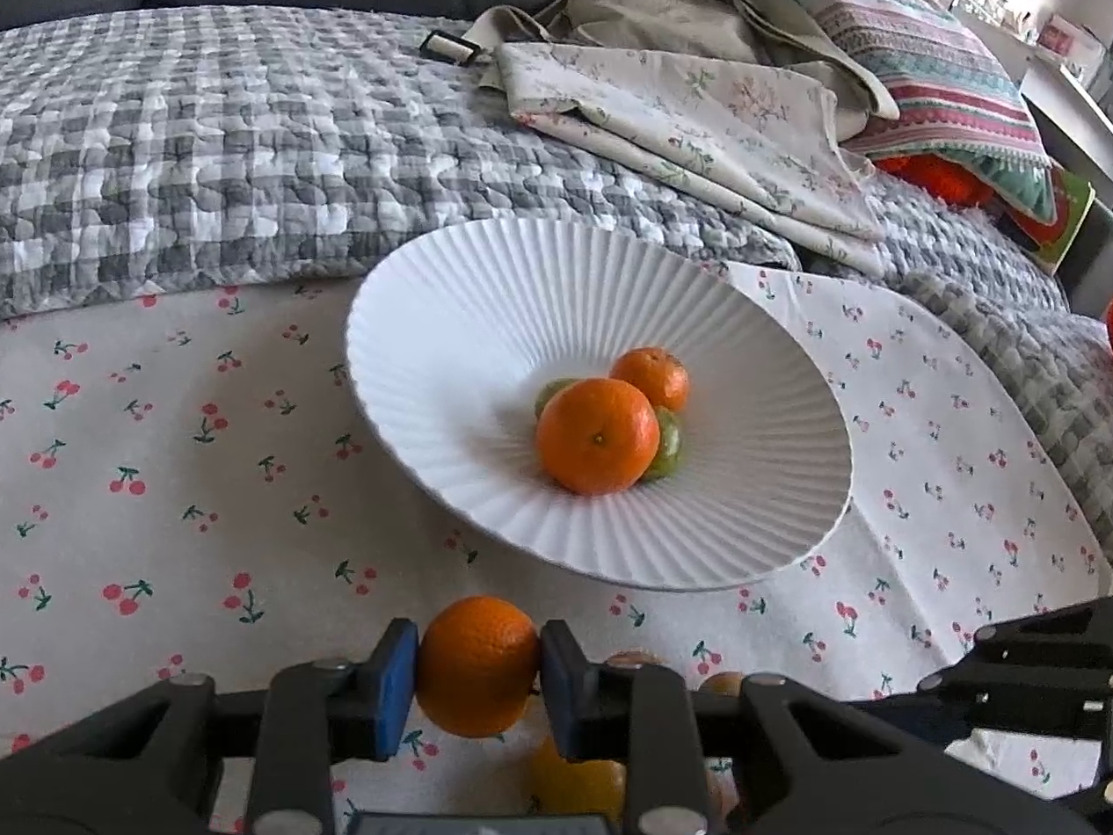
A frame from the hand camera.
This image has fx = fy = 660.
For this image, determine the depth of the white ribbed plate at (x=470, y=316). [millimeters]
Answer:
283 millimeters
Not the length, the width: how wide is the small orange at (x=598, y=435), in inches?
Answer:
1.7 inches
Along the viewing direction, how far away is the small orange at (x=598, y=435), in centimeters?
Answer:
21.6 centimeters
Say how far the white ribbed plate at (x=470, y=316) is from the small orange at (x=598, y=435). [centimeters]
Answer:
9.9 centimeters
